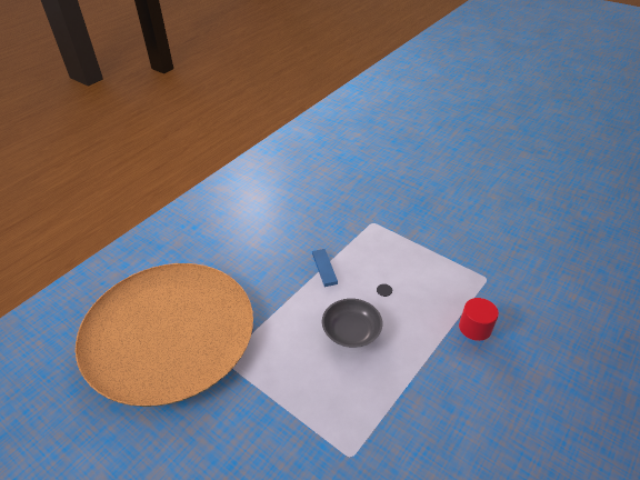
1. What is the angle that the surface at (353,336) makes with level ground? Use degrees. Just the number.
1
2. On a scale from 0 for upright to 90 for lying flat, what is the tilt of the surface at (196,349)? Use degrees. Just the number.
90
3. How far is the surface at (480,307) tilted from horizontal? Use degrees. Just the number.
0
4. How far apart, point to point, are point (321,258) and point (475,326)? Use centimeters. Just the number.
25.4
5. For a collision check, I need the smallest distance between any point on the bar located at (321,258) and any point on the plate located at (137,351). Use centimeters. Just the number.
11.6
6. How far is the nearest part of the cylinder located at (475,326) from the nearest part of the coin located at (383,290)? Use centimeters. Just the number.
10.5
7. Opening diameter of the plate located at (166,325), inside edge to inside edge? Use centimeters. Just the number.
23.7
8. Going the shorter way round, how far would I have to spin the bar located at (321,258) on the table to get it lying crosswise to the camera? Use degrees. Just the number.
75
